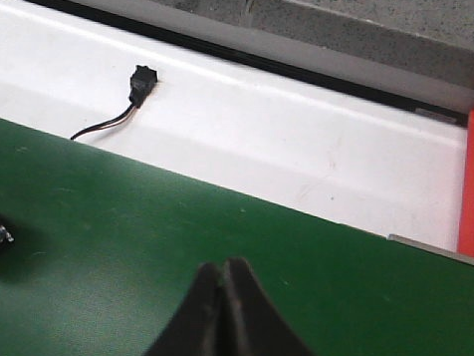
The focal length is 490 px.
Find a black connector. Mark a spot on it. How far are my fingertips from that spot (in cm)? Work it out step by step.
Where the fingertips would meet: pixel (228, 299), depth ≈ 11.7 cm
Black connector: pixel (143, 80), depth ≈ 45.2 cm
Forward = object depth − fingertip depth = 45.2 − 11.7 = 33.5 cm
Right of the fingertips ≈ -7.6 cm
Down from the fingertips ≈ -11.2 cm
Distance = √(forward² + right² + down²) = √(33.5² + (-7.6)² + (-11.2)²) = 36.1 cm
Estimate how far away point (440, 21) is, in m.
0.389
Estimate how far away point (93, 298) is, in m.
0.292
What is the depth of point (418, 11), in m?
0.394
